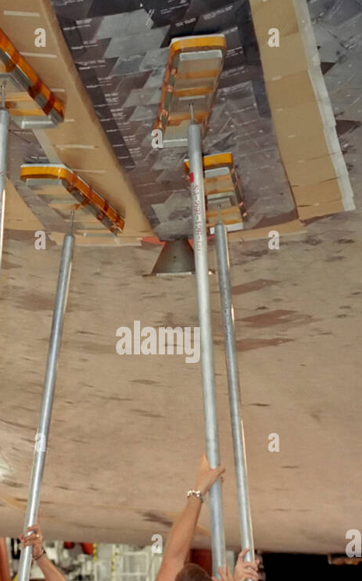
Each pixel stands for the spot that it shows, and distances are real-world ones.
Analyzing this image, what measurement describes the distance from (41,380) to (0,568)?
8.57 meters

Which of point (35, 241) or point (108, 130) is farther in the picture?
point (35, 241)

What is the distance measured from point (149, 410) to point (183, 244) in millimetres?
2068

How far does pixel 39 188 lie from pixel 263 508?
194 inches

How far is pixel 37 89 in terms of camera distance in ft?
11.9

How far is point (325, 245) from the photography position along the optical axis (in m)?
4.46

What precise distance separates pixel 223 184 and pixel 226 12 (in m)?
0.83

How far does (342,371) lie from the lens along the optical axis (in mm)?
5605

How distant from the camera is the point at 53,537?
37.5 ft

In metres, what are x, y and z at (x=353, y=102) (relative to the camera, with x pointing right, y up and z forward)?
(0.55, 0.60, 3.64)

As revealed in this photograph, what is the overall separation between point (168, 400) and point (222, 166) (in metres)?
2.60

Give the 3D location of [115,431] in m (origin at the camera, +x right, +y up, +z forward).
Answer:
(-0.41, -0.88, 6.96)

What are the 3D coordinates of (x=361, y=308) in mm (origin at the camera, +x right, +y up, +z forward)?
(796, -78, 4948)

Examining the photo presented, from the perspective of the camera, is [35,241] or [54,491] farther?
[54,491]

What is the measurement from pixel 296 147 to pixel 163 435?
339 cm

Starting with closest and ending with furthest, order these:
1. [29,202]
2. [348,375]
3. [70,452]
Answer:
[29,202]
[348,375]
[70,452]

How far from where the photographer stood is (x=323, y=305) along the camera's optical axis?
4.97 metres

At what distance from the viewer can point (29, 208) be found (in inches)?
173

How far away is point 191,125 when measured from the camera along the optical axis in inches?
145

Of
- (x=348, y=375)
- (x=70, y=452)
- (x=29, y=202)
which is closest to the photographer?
(x=29, y=202)

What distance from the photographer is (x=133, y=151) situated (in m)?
3.99

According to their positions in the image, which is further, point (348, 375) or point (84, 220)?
point (348, 375)

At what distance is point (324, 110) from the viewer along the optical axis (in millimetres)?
3694
